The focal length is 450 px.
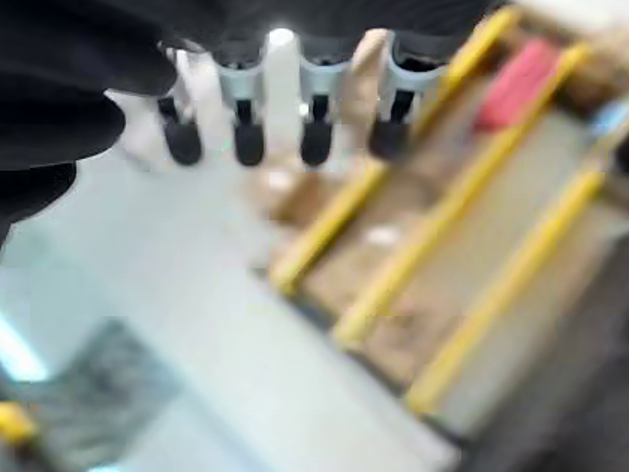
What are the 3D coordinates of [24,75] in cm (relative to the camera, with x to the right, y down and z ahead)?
(-3.3, -1.8, 4.7)

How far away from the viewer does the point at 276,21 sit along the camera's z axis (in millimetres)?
75

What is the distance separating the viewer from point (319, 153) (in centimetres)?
19.7

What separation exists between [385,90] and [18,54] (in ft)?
0.33

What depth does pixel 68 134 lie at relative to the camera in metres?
0.06

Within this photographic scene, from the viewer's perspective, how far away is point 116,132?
0.230 ft

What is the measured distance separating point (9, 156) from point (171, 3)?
2.9 cm

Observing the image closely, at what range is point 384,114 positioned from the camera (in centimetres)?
13.6

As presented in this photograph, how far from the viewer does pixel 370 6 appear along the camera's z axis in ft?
0.24

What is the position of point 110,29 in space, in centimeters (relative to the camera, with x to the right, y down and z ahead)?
(-2.4, -2.4, 5.0)

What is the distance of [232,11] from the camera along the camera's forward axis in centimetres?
6.0

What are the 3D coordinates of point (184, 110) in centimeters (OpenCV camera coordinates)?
(-6.3, -6.1, 21.4)

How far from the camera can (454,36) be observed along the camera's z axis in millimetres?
92

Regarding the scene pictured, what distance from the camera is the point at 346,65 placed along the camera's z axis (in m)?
0.14
